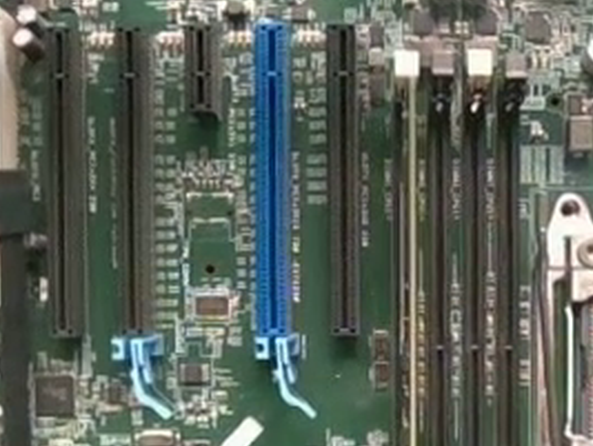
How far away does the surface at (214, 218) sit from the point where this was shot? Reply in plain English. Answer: The estimated depth of the surface at (214, 218) from the camera is 26.6 cm.
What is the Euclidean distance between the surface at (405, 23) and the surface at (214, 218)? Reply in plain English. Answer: The vector from the surface at (405, 23) to the surface at (214, 218) has a length of 8.1 cm.
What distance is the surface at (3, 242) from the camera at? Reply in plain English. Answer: The range from the camera to the surface at (3, 242) is 25.0 cm.
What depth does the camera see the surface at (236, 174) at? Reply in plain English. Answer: The surface at (236, 174) is at a depth of 26.6 cm.
